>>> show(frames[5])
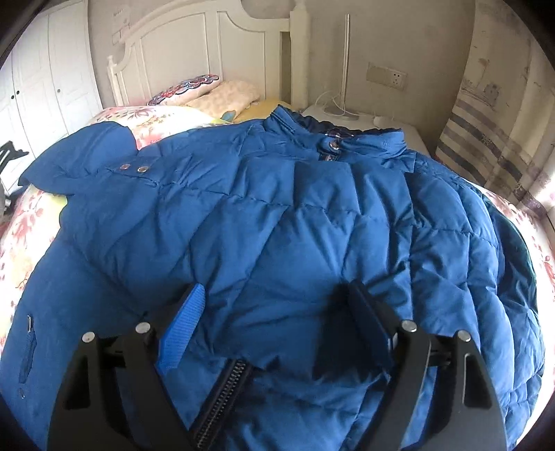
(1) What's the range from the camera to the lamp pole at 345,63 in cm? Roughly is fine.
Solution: 65
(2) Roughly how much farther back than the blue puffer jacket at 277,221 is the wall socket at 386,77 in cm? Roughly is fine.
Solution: 51
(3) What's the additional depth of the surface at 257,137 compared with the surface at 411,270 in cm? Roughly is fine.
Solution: 12
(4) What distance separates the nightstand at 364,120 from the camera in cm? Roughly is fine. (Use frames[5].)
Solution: 72
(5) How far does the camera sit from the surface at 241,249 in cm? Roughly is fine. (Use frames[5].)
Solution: 12
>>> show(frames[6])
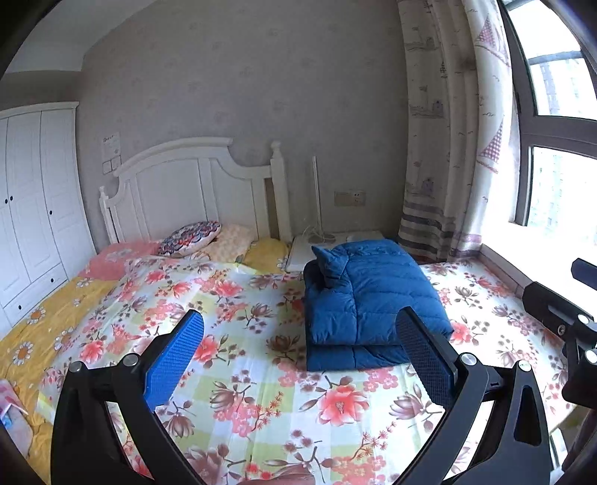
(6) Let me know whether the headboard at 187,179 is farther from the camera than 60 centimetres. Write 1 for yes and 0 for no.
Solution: 1
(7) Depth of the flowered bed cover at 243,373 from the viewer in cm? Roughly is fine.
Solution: 35
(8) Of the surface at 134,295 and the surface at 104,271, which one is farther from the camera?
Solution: surface at 104,271
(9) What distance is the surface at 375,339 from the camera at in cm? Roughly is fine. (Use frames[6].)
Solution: 32
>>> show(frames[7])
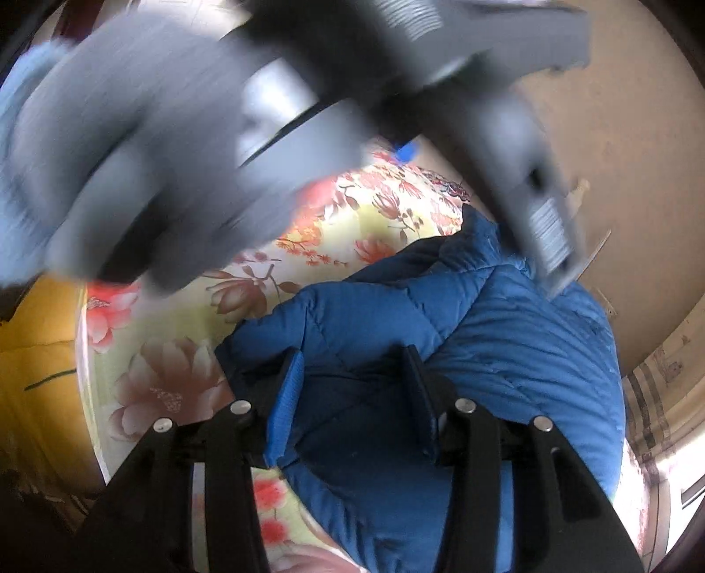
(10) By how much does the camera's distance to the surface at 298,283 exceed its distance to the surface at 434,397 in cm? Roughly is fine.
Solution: 18
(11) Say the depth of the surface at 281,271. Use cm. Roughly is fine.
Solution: 27
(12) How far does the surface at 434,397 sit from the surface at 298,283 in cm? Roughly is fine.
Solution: 21
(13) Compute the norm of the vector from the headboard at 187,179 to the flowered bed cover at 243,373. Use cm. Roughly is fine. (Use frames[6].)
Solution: 125
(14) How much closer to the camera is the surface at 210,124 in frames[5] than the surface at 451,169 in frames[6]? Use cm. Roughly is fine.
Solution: 35
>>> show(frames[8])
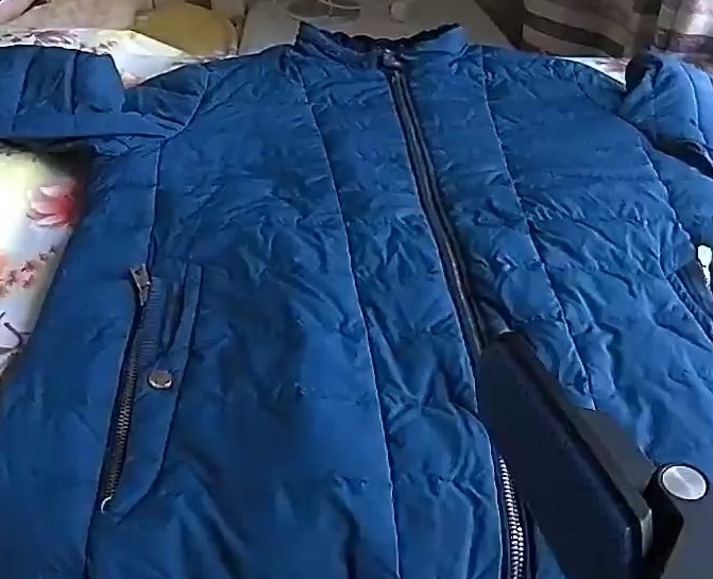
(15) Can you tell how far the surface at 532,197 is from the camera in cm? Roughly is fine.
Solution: 47
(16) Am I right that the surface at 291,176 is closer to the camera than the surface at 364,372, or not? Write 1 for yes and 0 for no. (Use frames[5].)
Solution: 0
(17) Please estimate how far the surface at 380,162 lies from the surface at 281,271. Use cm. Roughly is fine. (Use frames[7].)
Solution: 36
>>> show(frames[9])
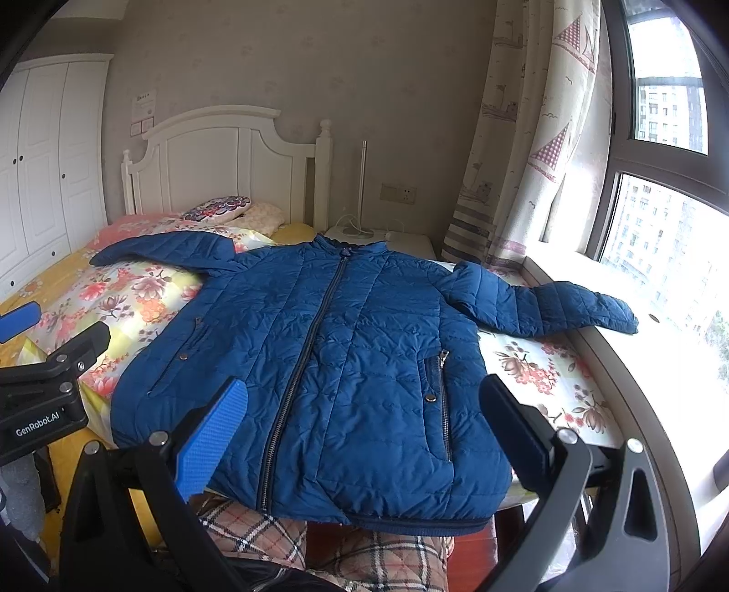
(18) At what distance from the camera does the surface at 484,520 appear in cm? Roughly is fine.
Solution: 21
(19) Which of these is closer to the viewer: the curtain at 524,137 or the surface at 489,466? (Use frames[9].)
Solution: surface at 489,466
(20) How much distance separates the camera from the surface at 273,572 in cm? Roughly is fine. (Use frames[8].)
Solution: 27
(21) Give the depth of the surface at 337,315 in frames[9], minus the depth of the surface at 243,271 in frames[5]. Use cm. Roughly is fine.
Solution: 33
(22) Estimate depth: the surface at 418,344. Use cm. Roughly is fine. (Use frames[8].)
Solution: 36
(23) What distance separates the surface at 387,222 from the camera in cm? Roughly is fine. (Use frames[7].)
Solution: 41
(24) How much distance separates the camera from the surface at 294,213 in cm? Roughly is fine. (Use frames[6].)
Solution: 132
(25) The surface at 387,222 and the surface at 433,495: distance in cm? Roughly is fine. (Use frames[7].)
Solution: 37
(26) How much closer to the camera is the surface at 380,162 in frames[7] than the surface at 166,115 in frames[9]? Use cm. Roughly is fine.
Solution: 64
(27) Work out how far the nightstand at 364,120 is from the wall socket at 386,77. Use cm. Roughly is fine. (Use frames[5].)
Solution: 25
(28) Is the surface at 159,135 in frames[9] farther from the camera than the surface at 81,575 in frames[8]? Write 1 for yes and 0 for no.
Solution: 1
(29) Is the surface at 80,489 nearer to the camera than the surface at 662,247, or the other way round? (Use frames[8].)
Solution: surface at 80,489
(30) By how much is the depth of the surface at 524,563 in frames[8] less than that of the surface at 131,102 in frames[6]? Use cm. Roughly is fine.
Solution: 80
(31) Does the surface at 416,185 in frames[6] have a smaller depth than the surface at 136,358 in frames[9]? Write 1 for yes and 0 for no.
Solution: 0
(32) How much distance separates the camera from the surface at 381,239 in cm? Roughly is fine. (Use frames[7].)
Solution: 38
